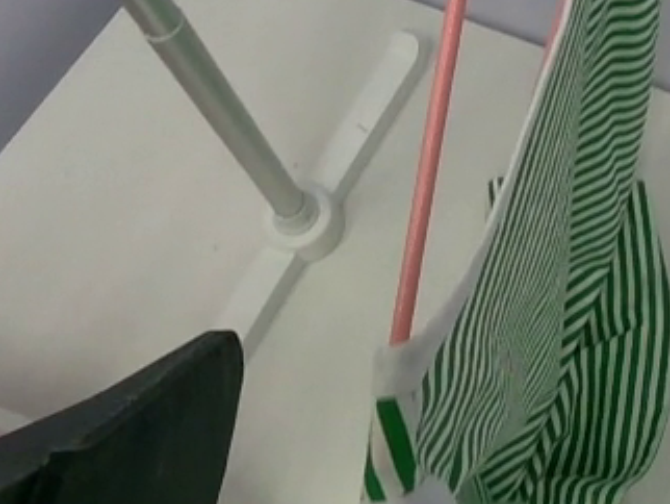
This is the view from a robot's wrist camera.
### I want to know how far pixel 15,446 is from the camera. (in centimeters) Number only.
10.0

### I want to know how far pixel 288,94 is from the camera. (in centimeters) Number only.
71.1

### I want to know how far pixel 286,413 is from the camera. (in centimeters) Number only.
59.5

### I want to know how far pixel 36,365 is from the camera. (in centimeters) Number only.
67.4

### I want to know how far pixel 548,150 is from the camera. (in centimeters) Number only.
26.2

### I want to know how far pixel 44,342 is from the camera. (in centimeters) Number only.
68.1

